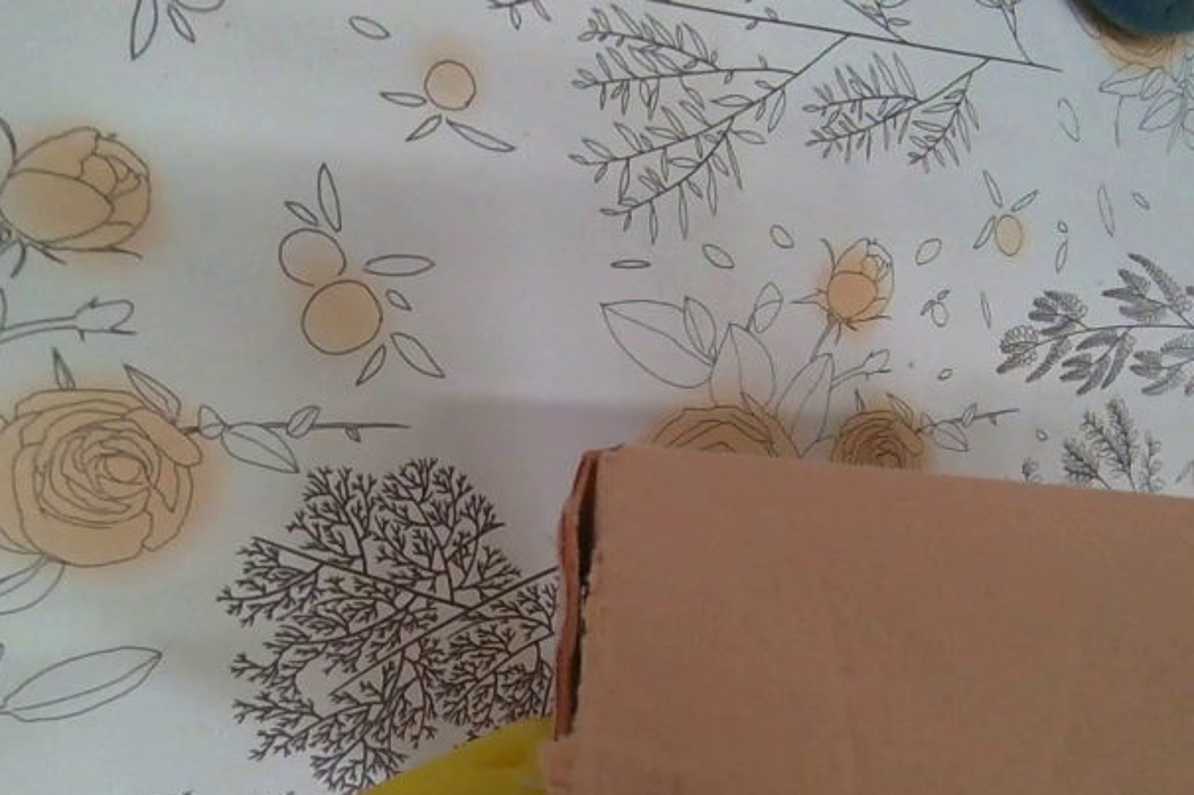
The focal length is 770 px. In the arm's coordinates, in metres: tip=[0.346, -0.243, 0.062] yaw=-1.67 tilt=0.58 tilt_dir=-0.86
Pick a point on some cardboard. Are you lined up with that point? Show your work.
Cardboard: at (932, 669)
Spot straight below the gripper: (476, 660)
Gap right in the picture ≈ 0.014 m
Gap up in the picture ≈ 0.019 m
Picture right, in the arm's axes = (cos(yaw), sin(yaw)) = (cos(-1.67), sin(-1.67)) = (-0.099, -0.995)
Picture up, in the arm's axes = (-sin(yaw), cos(yaw)) = (0.995, -0.099)
Move = gap right · picture right + gap up · picture up = 0.014 · (-0.099, -0.995) + 0.019 · (0.995, -0.099) = (0.018, -0.016) m
Target = tip + move = (0.346, -0.243) + (0.018, -0.016) = (0.364, -0.259) m
Distance to move = √(0.018² + (-0.016)²) = 0.024 m
Lined up (within 0.02 m)? 0.024 ≥ 0.02, so no
